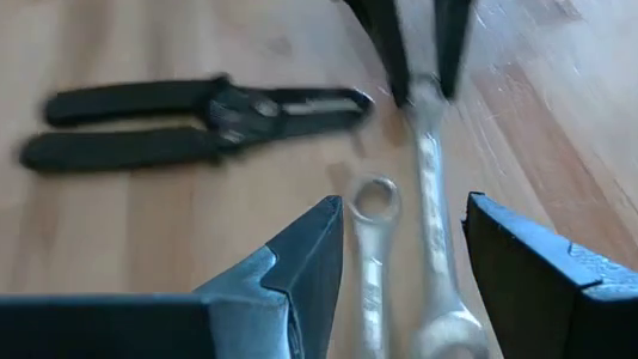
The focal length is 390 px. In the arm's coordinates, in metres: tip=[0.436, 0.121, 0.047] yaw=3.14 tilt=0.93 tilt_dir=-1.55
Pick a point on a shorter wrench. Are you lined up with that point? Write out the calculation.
Shorter wrench: at (372, 225)
Where the gripper would land if lowered straight down: (401, 266)
Offset right in the image ≈ -0.012 m
Offset up in the image ≈ 0.016 m
Image right, in the arm's axes = (cos(yaw), sin(yaw)) = (cos(3.14), sin(3.14)) = (-1.000, 0.002)
Image up, in the arm's axes = (-sin(yaw), cos(yaw)) = (-0.002, -1.000)
Move = offset right * image right + offset up * image up = -0.012 * (-1.000, 0.002) + 0.016 * (-0.002, -1.000) = (0.012, -0.016) m
New position = tip + move = (0.436, 0.121) + (0.012, -0.016) = (0.448, 0.105) m
Distance to move = sqrt(0.012^2 + (-0.016)^2) = 0.02000 m
Lined up (within 0.02 m)? 0.02000 >= 0.02, so no
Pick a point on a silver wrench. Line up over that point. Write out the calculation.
Silver wrench: at (452, 329)
Where the gripper would land if lowered straight down: (401, 266)
Offset right in the image ≈ 0.017 m
Offset up in the image ≈ -0.024 m
Image right, in the arm's axes = (cos(yaw), sin(yaw)) = (cos(3.14), sin(3.14)) = (-1.000, 0.002)
Image up, in the arm's axes = (-sin(yaw), cos(yaw)) = (-0.002, -1.000)
Move = offset right * image right + offset up * image up = 0.017 * (-1.000, 0.002) + (-0.024) * (-0.002, -1.000) = (-0.017, 0.024) m
New position = tip + move = (0.436, 0.121) + (-0.017, 0.024) = (0.419, 0.145) m
Distance to move = sqrt((-0.017)^2 + 0.024^2) = 0.029 m
Lined up already (within 0.02 m)? 0.029 >= 0.02, so no
